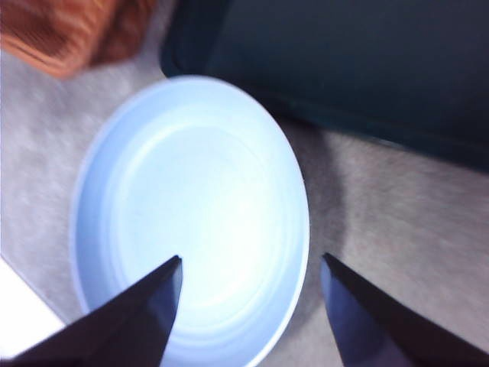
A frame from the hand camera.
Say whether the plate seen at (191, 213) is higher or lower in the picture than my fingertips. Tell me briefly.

In the picture, the plate seen at (191, 213) appears higher than the fingertips.

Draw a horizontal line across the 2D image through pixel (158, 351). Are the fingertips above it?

Yes.

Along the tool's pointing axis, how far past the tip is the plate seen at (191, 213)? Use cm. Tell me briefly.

Approx. 11.6 cm.

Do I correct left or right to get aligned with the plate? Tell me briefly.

left

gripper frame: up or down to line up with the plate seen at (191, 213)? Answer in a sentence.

Move the gripper down.

